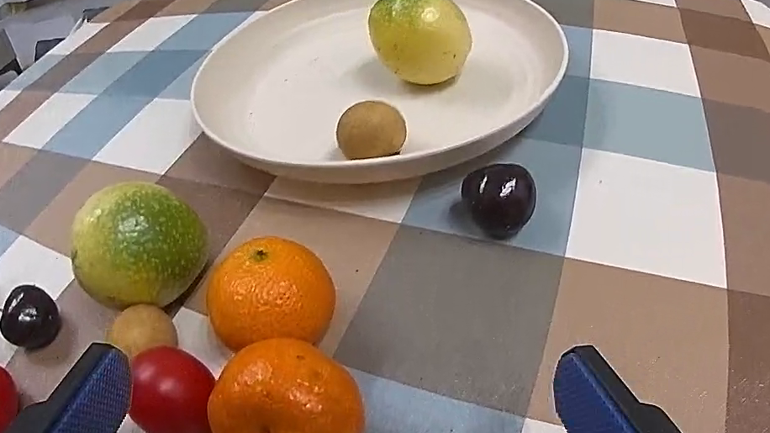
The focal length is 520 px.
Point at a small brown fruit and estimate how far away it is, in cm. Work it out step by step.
Position in the image: (371, 129)
Endpoints: (335, 133), (406, 125)
Size in the image = sqrt((406 - 335)**2 + (133 - 125)**2) = 71 px
True size ~ 2.9 cm
Distance from the camera = focal length * true size / size in the image = 520 * 2.9 / 71 = 21.2 cm
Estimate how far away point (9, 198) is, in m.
0.28
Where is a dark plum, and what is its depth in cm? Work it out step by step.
Position in the image: (498, 200)
Endpoints: (482, 167), (522, 228)
Size in the image = sqrt((522 - 482)**2 + (228 - 167)**2) = 73 px
True size ~ 2.6 cm
Distance from the camera = focal length * true size / size in the image = 520 * 2.6 / 73 = 18.5 cm
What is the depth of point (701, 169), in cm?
18.7
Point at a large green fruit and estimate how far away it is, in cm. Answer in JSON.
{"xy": [136, 245], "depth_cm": 16.3}
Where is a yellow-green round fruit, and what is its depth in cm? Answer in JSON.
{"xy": [418, 36], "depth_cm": 23.9}
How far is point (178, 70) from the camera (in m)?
0.35
